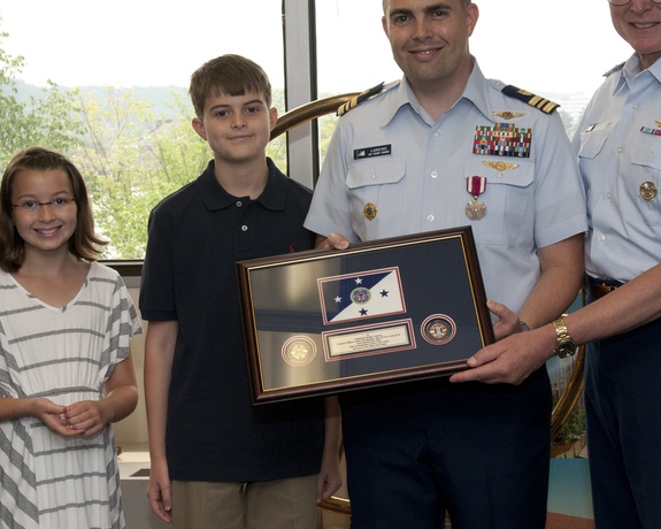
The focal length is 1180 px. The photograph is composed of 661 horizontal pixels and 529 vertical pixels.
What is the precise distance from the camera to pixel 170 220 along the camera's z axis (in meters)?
2.30

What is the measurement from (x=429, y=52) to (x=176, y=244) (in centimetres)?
62

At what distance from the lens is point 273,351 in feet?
6.66

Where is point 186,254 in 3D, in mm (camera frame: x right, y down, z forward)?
(-280, -19, 2283)

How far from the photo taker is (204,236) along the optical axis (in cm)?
228

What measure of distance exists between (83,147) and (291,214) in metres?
1.50

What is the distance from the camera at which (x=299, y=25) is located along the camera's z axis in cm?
350

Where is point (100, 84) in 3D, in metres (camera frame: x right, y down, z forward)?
(-0.71, -0.55, 3.59)

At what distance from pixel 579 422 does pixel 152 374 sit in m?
1.57

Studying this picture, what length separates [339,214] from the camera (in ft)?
7.36

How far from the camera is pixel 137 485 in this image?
3.08 m

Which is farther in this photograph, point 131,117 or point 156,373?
point 131,117

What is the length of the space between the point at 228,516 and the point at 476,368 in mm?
618

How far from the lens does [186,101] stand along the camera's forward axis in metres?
3.59

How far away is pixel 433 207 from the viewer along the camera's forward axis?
84.1 inches

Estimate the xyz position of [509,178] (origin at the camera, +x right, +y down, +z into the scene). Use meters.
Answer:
(0.32, -0.15, 2.10)

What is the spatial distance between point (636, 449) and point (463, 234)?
49cm

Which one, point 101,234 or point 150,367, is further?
point 101,234

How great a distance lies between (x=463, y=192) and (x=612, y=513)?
0.67 metres

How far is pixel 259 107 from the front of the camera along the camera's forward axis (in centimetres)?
226
